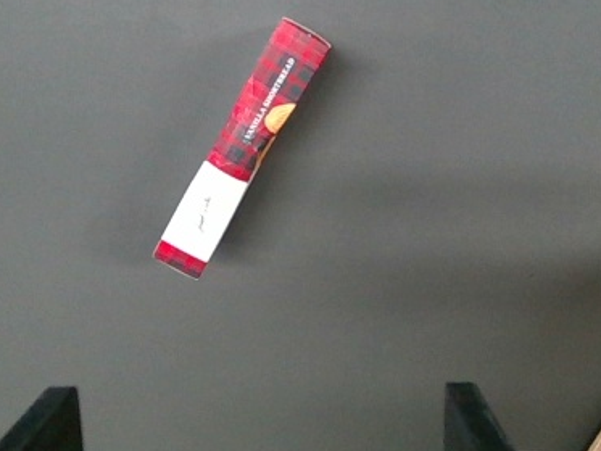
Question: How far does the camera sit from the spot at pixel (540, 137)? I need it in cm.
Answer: The camera is 55.5 cm from the spot at pixel (540, 137).

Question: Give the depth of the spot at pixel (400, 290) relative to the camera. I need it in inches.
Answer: It's about 23.5 in away.

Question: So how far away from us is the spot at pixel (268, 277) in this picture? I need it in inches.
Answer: Looks like 23.3 in.

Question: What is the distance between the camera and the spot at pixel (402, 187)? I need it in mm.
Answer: I'd say 567 mm.

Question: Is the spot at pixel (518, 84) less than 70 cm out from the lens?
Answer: Yes.

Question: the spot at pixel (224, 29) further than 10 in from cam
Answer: Yes.

